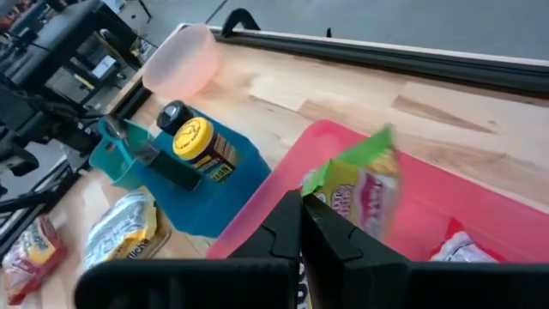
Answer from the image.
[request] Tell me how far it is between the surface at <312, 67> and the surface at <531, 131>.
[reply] Around 275 mm.
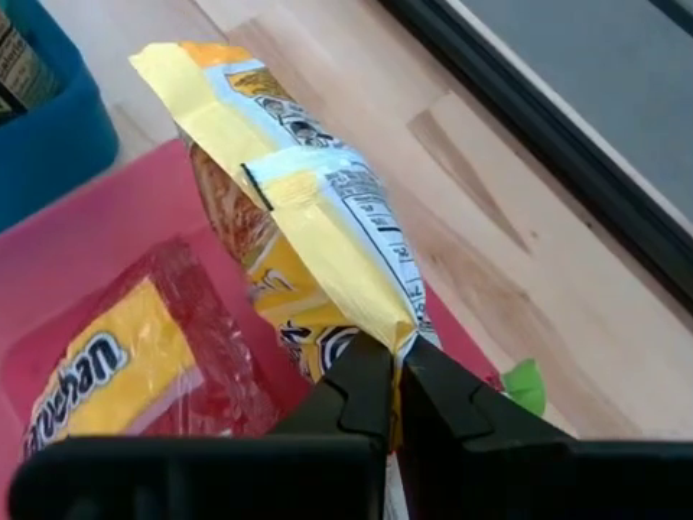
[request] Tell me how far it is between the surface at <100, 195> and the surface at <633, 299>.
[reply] Around 271 mm.
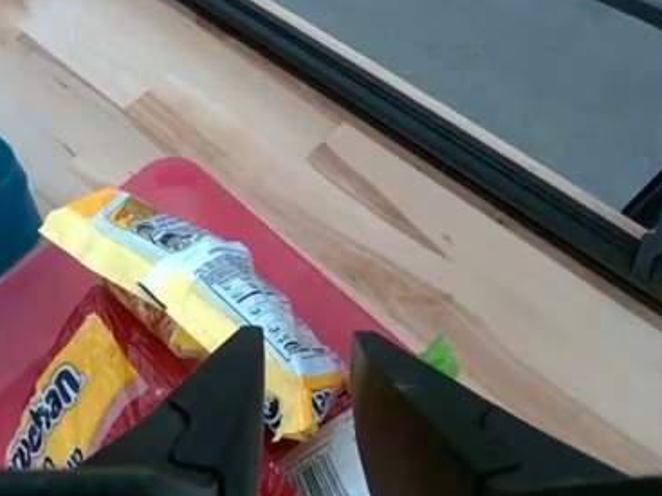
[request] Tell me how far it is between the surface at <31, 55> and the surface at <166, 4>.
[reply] Around 105 mm.
